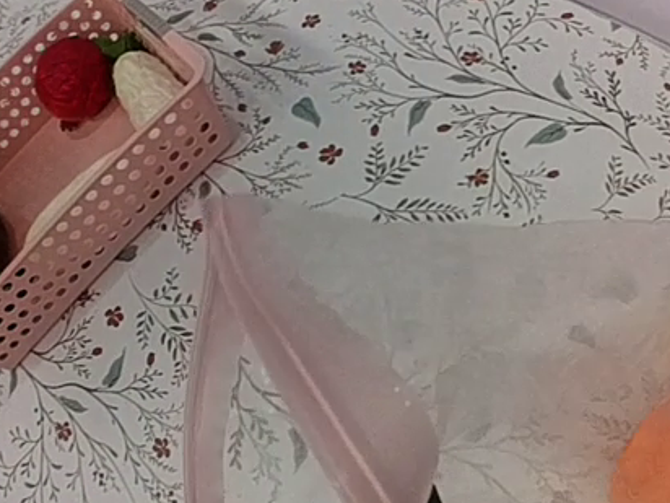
[request] Which is nearer to the camera, would you say: point (0, 18) or point (208, 412)?
[reply] point (208, 412)
[request] Need depth of point (529, 469) from the camera. Use centimeters.
[reply] 29.1
[request] Compute the depth of point (573, 69) in camera coordinates. Use centimeters.
[reply] 37.4
[request] Depth to point (204, 181), please. Use centimeters.
[reply] 41.5
[request] Camera-wise, point (210, 438) or point (98, 103), which is closer?
[reply] point (210, 438)
